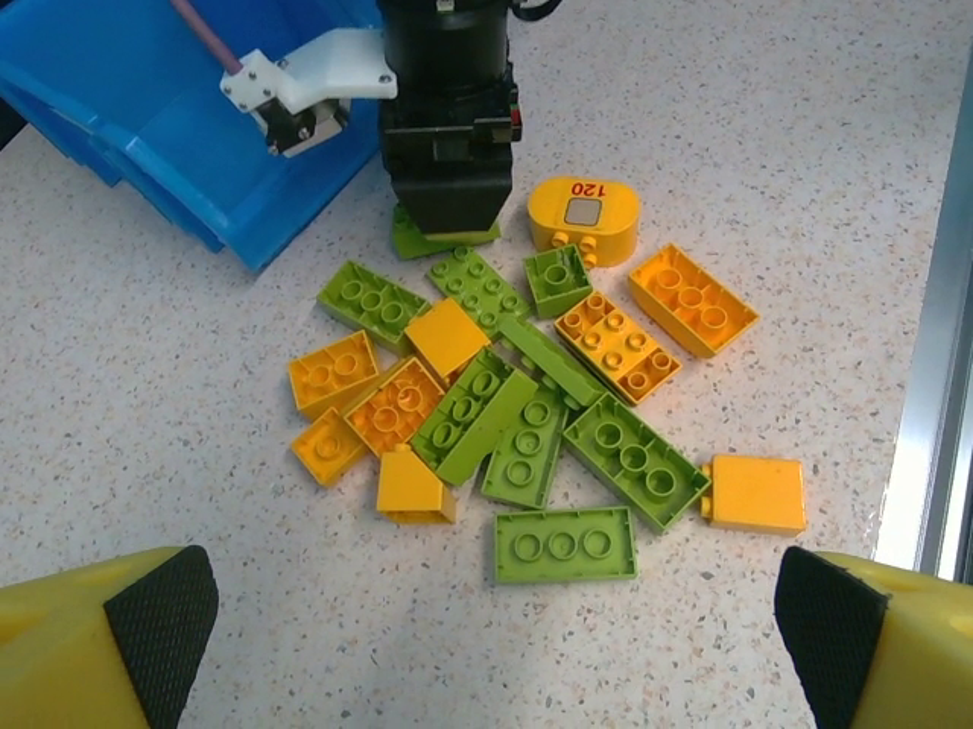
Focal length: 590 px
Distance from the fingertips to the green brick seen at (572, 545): 0.192 m.
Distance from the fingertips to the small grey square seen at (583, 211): 0.271 m.
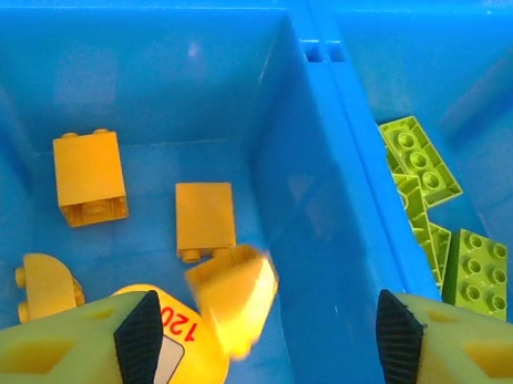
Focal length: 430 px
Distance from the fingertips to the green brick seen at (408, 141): 0.238 m.
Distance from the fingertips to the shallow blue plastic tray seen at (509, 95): 0.242 m.
